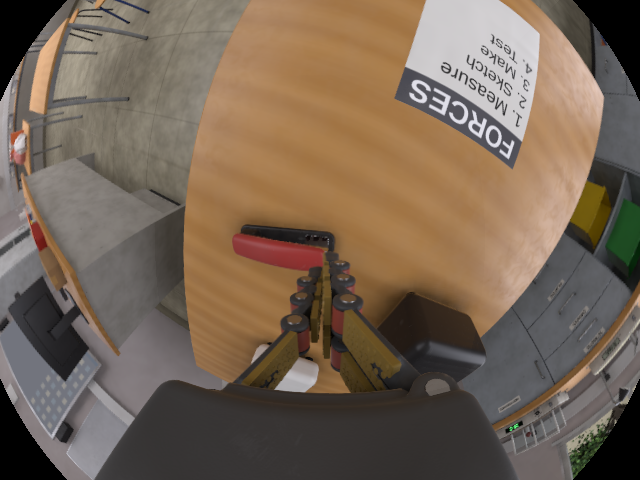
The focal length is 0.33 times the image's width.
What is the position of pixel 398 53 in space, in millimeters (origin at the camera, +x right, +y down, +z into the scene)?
(99, -235, 177)

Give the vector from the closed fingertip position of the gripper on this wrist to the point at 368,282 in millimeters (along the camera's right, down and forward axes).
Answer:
(76, 34, 167)

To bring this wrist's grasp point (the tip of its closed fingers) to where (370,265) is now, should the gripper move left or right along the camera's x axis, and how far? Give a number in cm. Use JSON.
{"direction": "right", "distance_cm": 7.5}

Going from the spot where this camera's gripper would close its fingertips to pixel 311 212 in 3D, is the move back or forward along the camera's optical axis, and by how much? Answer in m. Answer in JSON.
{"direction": "forward", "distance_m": 0.128}

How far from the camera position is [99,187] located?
0.83 meters

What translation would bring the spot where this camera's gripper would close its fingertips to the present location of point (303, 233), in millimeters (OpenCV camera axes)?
(-26, -45, 136)

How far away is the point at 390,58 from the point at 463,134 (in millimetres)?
137

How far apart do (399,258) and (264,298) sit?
256mm

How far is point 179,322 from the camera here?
1788 millimetres

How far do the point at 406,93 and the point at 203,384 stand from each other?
88.96 inches

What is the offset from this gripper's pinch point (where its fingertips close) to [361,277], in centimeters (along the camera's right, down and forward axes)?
(6.4, 2.5, 16.4)

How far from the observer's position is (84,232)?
0.55m

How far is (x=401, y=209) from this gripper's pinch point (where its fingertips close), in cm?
17.1

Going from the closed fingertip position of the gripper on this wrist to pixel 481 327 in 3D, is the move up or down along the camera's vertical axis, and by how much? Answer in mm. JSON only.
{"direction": "down", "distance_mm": 163}

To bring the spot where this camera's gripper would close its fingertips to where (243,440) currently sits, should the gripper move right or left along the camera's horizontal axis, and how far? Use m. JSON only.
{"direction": "left", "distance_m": 0.018}

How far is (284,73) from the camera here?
21.1cm

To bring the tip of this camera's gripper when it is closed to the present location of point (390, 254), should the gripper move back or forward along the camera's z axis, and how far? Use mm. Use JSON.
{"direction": "forward", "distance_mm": 139}

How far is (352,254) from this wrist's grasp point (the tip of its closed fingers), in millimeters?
156

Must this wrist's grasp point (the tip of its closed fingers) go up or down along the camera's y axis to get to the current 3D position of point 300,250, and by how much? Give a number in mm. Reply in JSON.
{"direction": "up", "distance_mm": 23}

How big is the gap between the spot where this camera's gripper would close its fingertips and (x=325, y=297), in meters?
0.07
